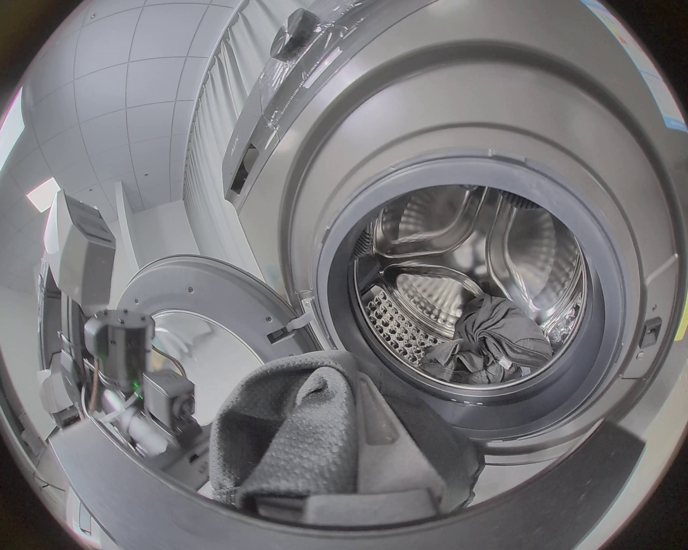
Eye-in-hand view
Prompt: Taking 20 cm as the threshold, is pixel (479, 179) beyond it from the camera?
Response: No.

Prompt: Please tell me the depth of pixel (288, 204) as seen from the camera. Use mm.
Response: About 209 mm.

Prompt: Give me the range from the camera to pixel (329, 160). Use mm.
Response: About 155 mm.

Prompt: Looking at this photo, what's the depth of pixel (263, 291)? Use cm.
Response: About 25.9 cm.

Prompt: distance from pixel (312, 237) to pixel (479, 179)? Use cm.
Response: About 17.4 cm.

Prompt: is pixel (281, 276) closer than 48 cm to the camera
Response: Yes.

